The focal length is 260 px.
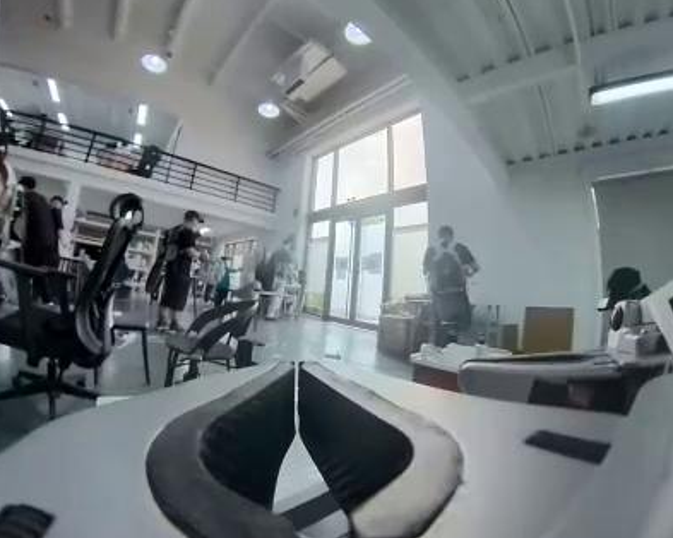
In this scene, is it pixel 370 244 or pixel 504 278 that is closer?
pixel 504 278

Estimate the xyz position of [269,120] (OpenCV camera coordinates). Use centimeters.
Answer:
(-181.4, -420.8, 640.6)

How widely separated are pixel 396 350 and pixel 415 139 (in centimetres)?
384.8

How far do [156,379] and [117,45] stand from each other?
697.4cm

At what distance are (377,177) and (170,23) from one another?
5.77 meters

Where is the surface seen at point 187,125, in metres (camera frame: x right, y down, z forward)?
(-3.542, -3.435, 4.974)

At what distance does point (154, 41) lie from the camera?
3649 millimetres

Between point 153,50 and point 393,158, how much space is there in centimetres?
621.9

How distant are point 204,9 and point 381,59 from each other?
12.510ft

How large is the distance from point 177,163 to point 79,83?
2.96 metres

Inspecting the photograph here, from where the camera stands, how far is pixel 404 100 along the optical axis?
4.44 meters

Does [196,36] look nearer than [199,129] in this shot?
Yes

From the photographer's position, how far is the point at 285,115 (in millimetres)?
6322

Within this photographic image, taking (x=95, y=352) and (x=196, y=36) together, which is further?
(x=196, y=36)

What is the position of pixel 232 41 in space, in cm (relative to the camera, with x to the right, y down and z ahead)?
(-214.4, -497.1, 406.3)

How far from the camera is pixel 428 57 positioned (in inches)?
56.14

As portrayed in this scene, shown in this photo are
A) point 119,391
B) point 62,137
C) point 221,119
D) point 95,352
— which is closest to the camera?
point 95,352

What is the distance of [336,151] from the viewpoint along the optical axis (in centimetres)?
616.2

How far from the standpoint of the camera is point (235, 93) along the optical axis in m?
5.45

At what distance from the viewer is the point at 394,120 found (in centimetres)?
497.8

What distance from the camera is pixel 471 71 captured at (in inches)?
66.96

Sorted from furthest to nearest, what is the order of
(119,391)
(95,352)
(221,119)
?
(221,119) → (119,391) → (95,352)

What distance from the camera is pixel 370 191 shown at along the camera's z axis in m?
5.37
